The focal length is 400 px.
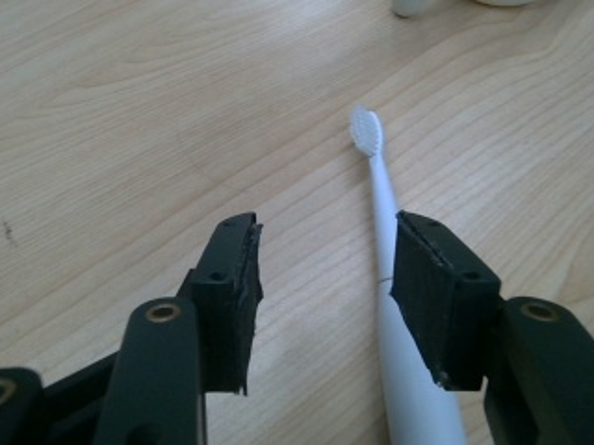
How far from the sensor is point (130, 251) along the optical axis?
0.18 metres

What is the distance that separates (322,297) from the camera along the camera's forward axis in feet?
0.56

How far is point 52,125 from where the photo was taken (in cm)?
21.5

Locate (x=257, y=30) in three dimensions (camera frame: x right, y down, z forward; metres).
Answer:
(-0.023, -0.112, 0.234)

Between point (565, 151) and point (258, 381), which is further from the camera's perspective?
point (565, 151)

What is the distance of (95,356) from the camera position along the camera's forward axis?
6.55 inches

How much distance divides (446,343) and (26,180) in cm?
21.4

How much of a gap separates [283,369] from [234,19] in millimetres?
199

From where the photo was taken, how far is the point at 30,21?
0.25 m

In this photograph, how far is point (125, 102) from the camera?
8.61 inches

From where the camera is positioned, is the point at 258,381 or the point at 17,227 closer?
the point at 258,381

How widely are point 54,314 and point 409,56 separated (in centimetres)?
21.9

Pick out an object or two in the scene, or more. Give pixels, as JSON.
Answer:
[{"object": "slim white toothbrush", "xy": [390, 269]}]

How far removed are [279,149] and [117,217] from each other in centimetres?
8.5

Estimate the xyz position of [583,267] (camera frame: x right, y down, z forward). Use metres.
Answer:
(0.121, 0.019, 0.172)

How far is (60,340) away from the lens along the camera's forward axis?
0.557 ft

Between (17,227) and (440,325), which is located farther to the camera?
(17,227)

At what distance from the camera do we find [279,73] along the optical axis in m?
0.22
